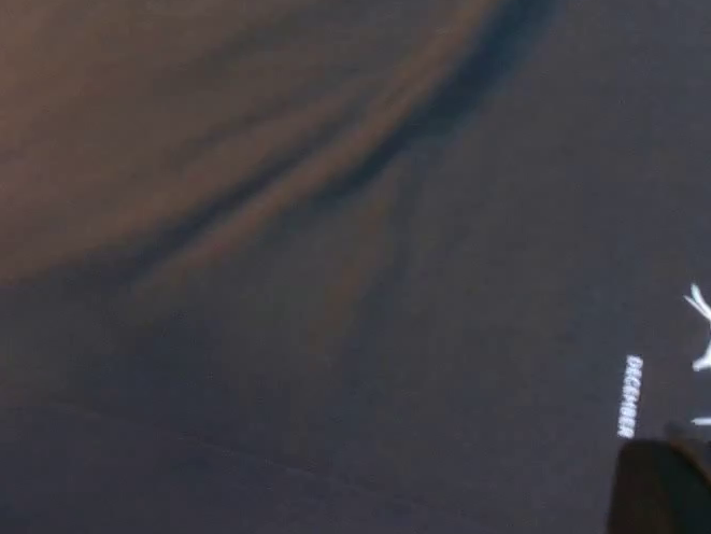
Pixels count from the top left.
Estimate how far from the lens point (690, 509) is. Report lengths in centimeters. 9.5 cm
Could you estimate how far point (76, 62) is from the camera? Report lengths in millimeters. 432 mm
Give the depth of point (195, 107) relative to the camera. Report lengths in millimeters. 415 mm
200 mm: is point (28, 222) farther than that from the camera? Yes
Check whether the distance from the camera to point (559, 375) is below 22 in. Yes
